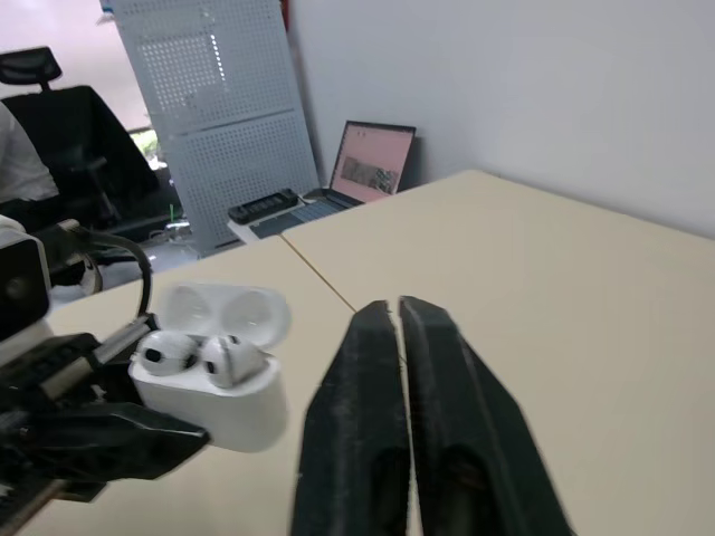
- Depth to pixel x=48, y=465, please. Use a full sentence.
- Pixel x=48, y=465 appears at a camera distance of 0.5 feet.
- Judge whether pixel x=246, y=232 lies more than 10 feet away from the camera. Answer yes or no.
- No.
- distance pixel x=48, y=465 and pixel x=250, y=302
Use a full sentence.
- The direct distance between pixel x=48, y=465 and pixel x=250, y=302 works out to 0.3 feet.
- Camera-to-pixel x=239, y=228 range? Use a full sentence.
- Judging by eye, pixel x=239, y=228 is 4.1 feet from the camera.
